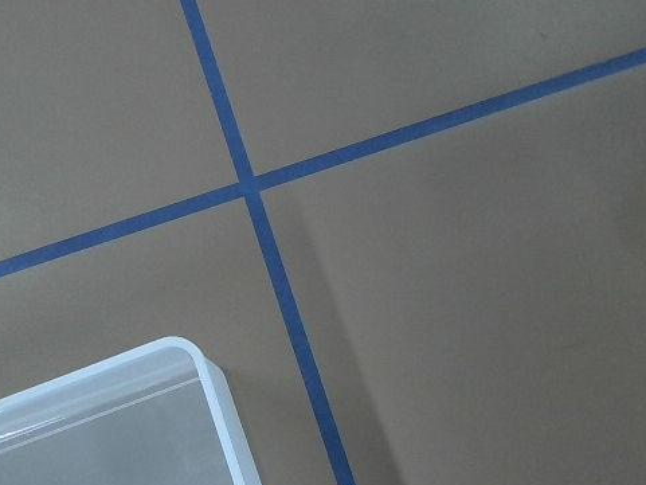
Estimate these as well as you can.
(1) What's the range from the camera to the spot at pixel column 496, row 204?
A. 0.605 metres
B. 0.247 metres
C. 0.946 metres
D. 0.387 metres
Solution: D
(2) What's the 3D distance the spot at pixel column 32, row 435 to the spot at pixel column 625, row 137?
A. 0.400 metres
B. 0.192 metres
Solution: A
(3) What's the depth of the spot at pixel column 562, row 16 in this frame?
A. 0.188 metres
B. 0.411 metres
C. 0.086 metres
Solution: B
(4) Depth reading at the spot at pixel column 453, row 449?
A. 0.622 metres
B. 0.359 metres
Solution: B
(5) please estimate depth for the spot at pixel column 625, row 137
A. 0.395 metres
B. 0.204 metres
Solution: A
